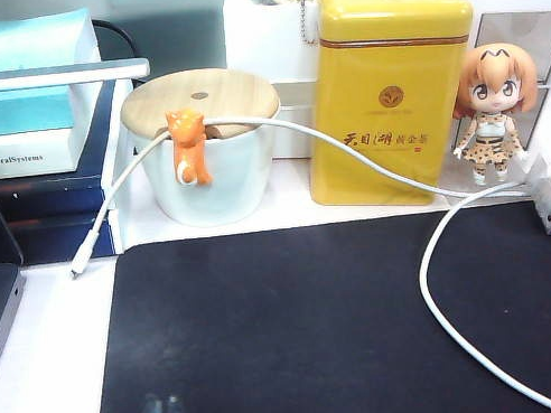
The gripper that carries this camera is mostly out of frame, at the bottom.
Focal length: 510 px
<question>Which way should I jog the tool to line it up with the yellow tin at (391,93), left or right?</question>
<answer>From what I can see, right.</answer>
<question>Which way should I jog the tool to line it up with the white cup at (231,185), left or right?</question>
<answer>From what I can see, right.</answer>
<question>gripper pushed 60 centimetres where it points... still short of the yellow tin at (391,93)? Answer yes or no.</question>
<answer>no</answer>
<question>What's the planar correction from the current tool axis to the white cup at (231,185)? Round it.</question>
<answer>It's 0.01 metres to the right and 0.08 metres down in the gripper's frame.</answer>
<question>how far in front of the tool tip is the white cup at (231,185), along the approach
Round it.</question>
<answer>Approx. 0.23 metres.</answer>
